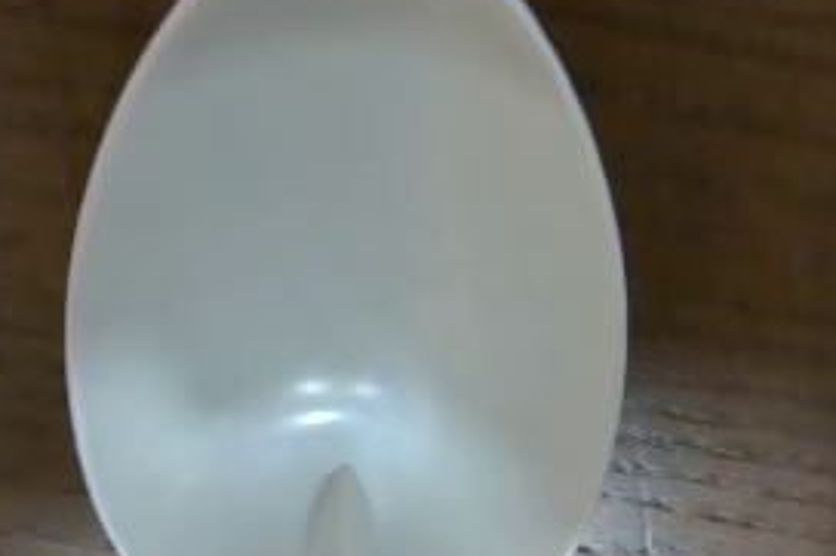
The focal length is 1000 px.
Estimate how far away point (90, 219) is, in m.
0.066
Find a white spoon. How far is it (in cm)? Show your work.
Pixel: (348, 302)
Endpoints: (75, 408), (616, 408)
Size in pixels = 616 - 75 = 541 px
True size ≈ 4.0 cm
Depth = focal length × true size / size in pixels = 1000 × 4.0 / 541 = 7.4 cm
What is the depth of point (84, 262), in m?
0.068
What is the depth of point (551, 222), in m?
0.068
